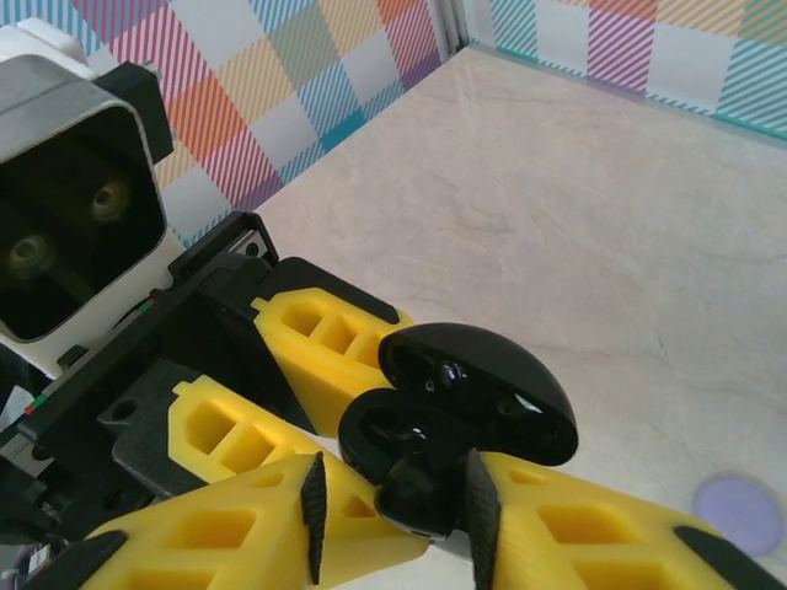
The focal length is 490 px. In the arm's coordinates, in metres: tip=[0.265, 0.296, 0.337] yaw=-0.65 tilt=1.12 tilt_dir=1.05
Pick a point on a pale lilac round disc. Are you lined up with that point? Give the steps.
Pale lilac round disc: pixel (739, 509)
Spot straight below the gripper: (397, 480)
Gap right in the picture ≈ 0.161 m
Gap up in the picture ≈ 0.052 m (measured parallel to the ground, though from here the point appears below the landing spot)
Picture right, in the arm's axes = (cos(yaw), sin(yaw)) = (cos(-0.65), sin(-0.65)) = (0.796, -0.605)
Picture up, in the arm's axes = (-sin(yaw), cos(yaw)) = (0.605, 0.796)
Move = gap right × picture right + gap up × picture up = 0.161 × (0.796, -0.605) + 0.052 × (0.605, 0.796) = (0.160, -0.056) m
New position = tip + move = (0.265, 0.296) + (0.160, -0.056) = (0.425, 0.240) m
Length of the move = √(0.160² + (-0.056)²) = 0.170 m
Lined up (within 0.02 m)? 0.170 ≥ 0.02, so no
